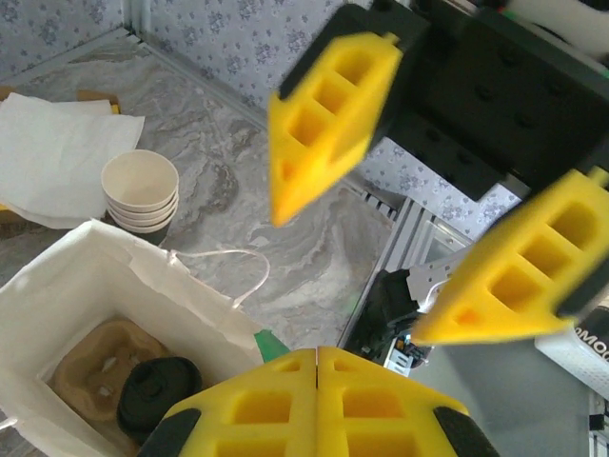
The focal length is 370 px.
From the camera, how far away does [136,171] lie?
0.47 meters

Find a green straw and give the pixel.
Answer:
[269,341]

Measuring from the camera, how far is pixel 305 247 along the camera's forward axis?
2.242ft

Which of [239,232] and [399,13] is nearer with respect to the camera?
[399,13]

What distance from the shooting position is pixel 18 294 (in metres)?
0.27

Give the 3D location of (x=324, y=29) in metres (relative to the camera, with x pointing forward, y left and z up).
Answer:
(0.115, -0.005, 0.062)

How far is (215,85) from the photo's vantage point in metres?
0.87

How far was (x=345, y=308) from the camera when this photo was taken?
25.44 inches

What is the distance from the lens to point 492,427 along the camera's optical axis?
0.62m

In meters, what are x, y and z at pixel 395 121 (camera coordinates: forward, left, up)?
(0.158, -0.037, 0.046)

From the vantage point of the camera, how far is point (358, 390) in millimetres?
70

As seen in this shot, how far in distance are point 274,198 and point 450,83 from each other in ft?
0.24

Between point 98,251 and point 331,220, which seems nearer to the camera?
point 98,251

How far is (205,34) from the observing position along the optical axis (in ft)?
2.62

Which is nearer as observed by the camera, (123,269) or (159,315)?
(123,269)

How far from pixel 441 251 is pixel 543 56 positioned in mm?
733

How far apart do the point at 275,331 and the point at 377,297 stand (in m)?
0.17

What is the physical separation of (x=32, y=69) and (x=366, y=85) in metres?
0.81
